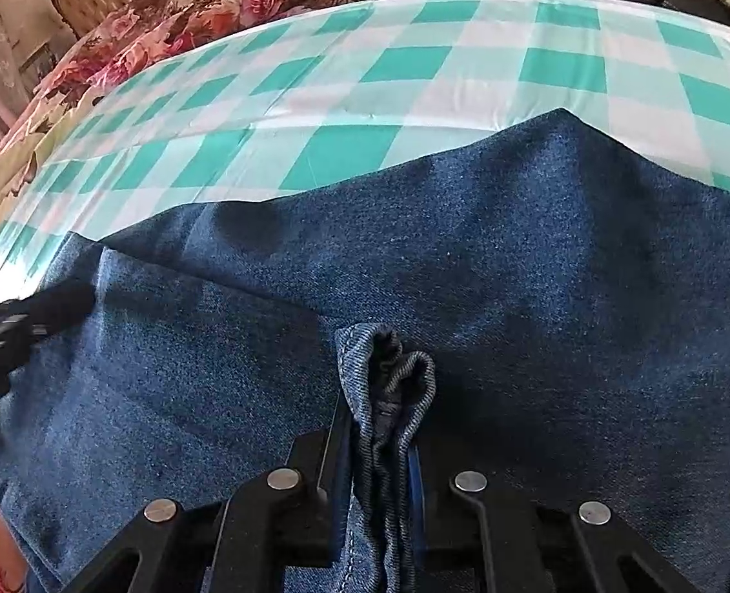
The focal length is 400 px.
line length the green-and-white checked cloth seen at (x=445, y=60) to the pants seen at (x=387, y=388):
0.237 m
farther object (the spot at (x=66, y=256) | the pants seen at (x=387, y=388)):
the spot at (x=66, y=256)
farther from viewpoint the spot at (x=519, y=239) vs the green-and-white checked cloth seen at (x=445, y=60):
the green-and-white checked cloth seen at (x=445, y=60)
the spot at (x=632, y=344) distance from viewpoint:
0.098 m
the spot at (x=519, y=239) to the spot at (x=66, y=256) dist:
0.291 m
